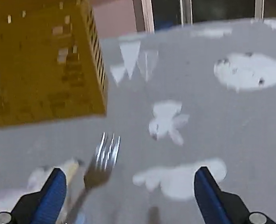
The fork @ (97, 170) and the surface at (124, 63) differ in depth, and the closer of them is the fork @ (97, 170).
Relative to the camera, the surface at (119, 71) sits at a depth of 35.4 centimeters.
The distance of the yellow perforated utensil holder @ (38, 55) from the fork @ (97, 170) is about 13.0 centimeters.
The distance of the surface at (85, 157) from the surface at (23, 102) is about 10.5 centimeters.
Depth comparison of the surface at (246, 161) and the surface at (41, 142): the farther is the surface at (41, 142).
